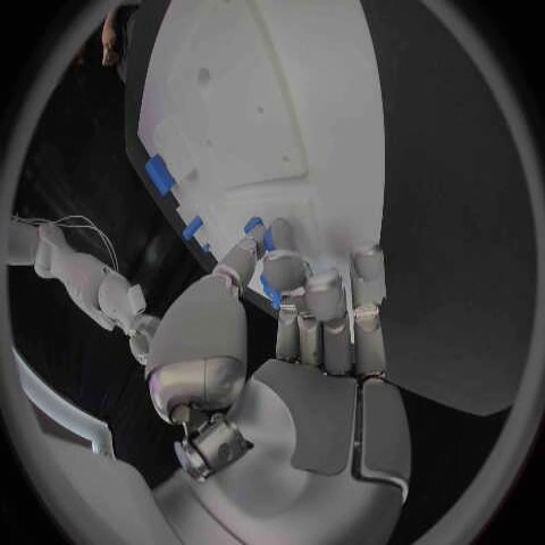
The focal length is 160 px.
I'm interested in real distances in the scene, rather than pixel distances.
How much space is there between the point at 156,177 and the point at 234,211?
18.9 cm

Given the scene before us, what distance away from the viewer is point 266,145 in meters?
0.096

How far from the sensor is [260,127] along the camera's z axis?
0.287 feet

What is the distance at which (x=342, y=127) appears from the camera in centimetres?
6.9

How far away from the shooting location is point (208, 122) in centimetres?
10.7

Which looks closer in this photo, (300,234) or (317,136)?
(317,136)

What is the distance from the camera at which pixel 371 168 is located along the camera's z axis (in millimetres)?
75

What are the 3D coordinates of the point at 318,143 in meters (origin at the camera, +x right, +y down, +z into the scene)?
(0.029, -0.068, 0.084)

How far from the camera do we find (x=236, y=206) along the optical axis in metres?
0.172

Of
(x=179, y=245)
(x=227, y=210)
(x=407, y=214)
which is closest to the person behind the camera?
(x=407, y=214)

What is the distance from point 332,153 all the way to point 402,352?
24.7cm

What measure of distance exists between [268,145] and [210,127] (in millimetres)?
65

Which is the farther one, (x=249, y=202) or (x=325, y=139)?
(x=249, y=202)

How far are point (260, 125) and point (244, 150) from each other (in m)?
0.027

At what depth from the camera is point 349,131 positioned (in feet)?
0.224

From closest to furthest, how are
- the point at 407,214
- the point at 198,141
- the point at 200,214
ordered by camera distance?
the point at 407,214, the point at 198,141, the point at 200,214

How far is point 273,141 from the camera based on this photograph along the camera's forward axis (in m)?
0.091

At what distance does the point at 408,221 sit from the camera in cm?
8.0

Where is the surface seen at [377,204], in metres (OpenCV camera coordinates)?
(0.071, -0.038, 0.087)

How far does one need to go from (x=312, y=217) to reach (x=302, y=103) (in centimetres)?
7.1

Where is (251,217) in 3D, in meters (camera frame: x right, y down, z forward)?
(-0.026, -0.051, 0.168)

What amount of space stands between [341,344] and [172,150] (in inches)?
11.07

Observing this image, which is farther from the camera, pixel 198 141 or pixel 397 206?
pixel 198 141
